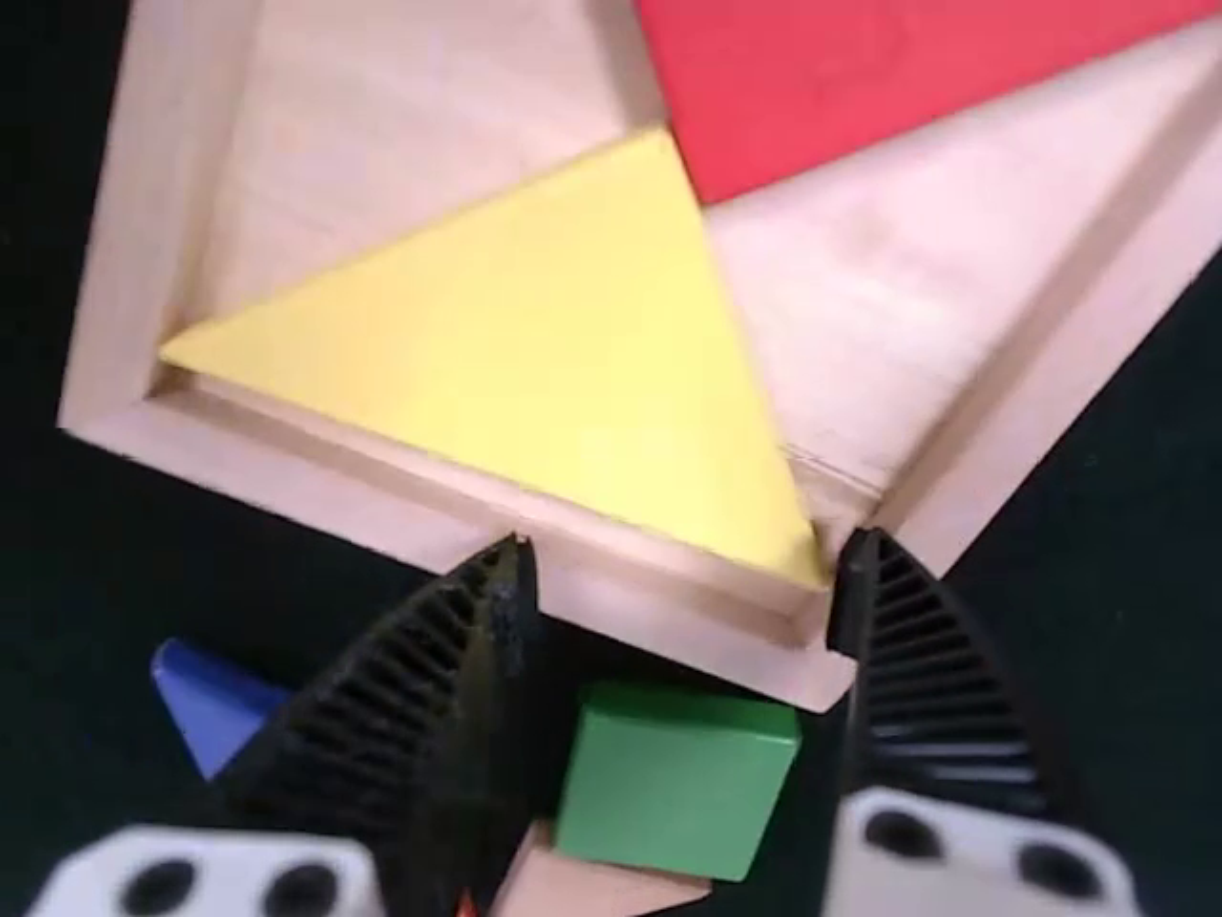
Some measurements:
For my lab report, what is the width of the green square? 3.6 centimeters.
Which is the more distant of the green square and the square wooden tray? The green square.
